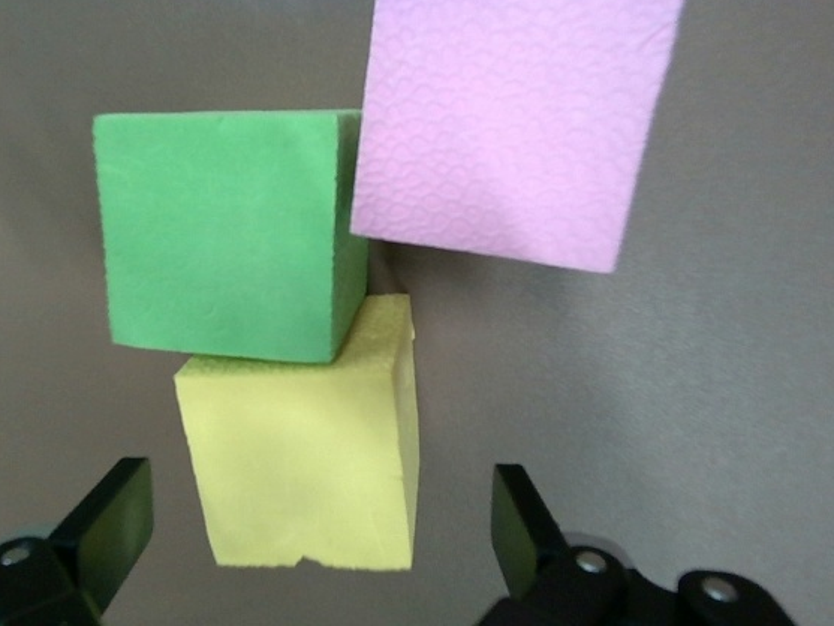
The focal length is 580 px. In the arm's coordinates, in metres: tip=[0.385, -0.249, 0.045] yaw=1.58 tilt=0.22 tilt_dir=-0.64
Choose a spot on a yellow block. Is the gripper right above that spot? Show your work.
Yellow block: pixel (303, 454)
Spot straight below the gripper: (323, 492)
Gap right in the picture ≈ -0.003 m
Gap up in the picture ≈ 0.019 m
Picture right, in the arm's axes = (cos(yaw), sin(yaw)) = (cos(1.58), sin(1.58)) = (-0.009, 1.000)
Picture up, in the arm's axes = (-sin(yaw), cos(yaw)) = (-1.000, -0.009)
Move = gap right × picture right + gap up × picture up = -0.003 × (-0.009, 1.000) + 0.019 × (-1.000, -0.009) = (-0.019, -0.003) m
Goal = tip + move = (0.385, -0.249) + (-0.019, -0.003) = (0.366, -0.252) m
Distance to move = √((-0.019)² + (-0.003)²) = 0.019 m
Lined up (within 0.02 m)? 0.019 < 0.02, so yes
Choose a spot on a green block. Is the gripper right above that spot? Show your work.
Green block: pixel (228, 237)
Spot straight below the gripper: (323, 492)
Gap right in the picture ≈ -0.020 m
Gap up in the picture ≈ 0.075 m
Picture right, in the arm's axes = (cos(yaw), sin(yaw)) = (cos(1.58), sin(1.58)) = (-0.009, 1.000)
Picture up, in the arm's axes = (-sin(yaw), cos(yaw)) = (-1.000, -0.009)
Move = gap right × picture right + gap up × picture up = -0.020 × (-0.009, 1.000) + 0.075 × (-1.000, -0.009) = (-0.075, -0.021) m
Goal = tip + move = (0.385, -0.249) + (-0.075, -0.021) = (0.310, -0.270) m
Distance to move = √((-0.075)² + (-0.021)²) = 0.078 m
Lined up (within 0.02 m)? 0.078 ≥ 0.02, so no
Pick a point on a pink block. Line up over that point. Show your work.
Pink block: pixel (512, 110)
Spot straight below the gripper: (323, 492)
Gap right in the picture ≈ 0.046 m
Gap up in the picture ≈ 0.104 m
Picture right, in the arm's axes = (cos(yaw), sin(yaw)) = (cos(1.58), sin(1.58)) = (-0.009, 1.000)
Picture up, in the arm's axes = (-sin(yaw), cos(yaw)) = (-1.000, -0.009)
Move = gap right × picture right + gap up × picture up = 0.046 × (-0.009, 1.000) + 0.104 × (-1.000, -0.009) = (-0.104, 0.045) m
Goal = tip + move = (0.385, -0.249) + (-0.104, 0.045) = (0.281, -0.204) m
Distance to move = √((-0.104)² + 0.045²) = 0.113 m
Lined up to begin with (within 0.02 m)? 0.113 ≥ 0.02, so no
